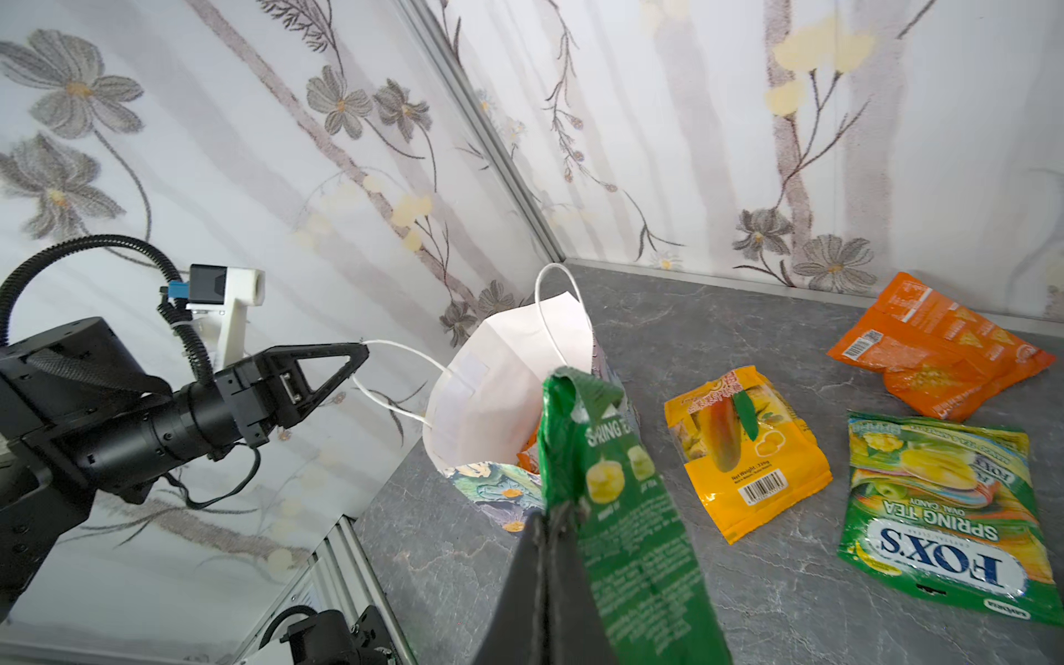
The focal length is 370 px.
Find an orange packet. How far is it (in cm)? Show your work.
Location: (944, 356)
Edge pixels: (912, 406), (967, 309)
Apparent span = sqrt((967 - 912)**2 + (406 - 309)**2) = 112 px
True span ~ 11.7 cm
Depth = focal length * true span / apparent span = 370 * 11.7 / 112 = 38.7 cm
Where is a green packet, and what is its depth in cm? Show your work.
Location: (940, 532)
Edge pixels: (945, 603), (969, 426)
Apparent span = sqrt((969 - 945)**2 + (603 - 426)**2) = 179 px
True span ~ 15.8 cm
Depth = focal length * true span / apparent span = 370 * 15.8 / 179 = 32.7 cm
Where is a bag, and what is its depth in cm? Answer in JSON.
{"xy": [485, 400], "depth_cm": 46.2}
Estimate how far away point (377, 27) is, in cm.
63.8
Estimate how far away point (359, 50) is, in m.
0.631
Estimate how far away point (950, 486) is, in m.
0.347
